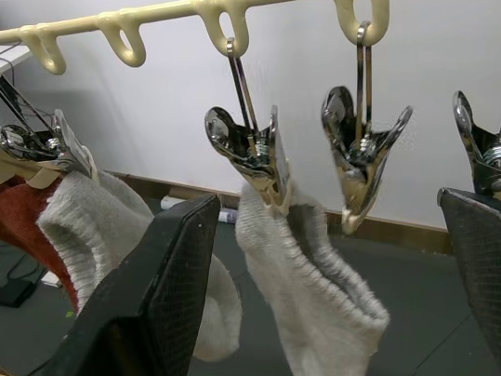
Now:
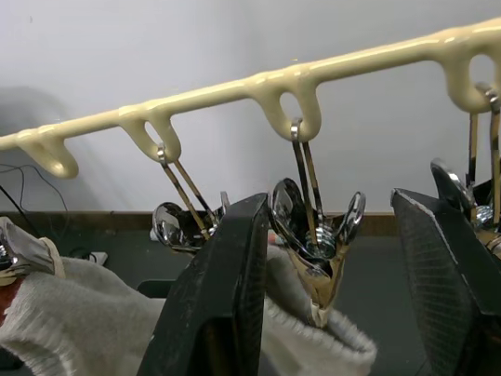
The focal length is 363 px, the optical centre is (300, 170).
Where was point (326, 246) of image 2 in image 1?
moved
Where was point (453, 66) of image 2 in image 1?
moved
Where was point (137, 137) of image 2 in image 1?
moved
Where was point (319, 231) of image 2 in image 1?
moved
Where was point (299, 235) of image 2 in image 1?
moved
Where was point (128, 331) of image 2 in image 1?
hidden
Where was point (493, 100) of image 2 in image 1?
moved
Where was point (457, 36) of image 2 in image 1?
moved
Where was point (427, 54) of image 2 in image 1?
moved
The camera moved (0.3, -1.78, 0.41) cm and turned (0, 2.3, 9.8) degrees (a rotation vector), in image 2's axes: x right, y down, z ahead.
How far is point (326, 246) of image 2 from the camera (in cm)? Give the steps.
Match in image 1: it moved, so can't triangulate
Depth ≈ 12.5 cm
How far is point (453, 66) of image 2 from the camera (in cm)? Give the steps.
Match in image 1: it moved, so can't triangulate
Depth ≈ 8.0 cm
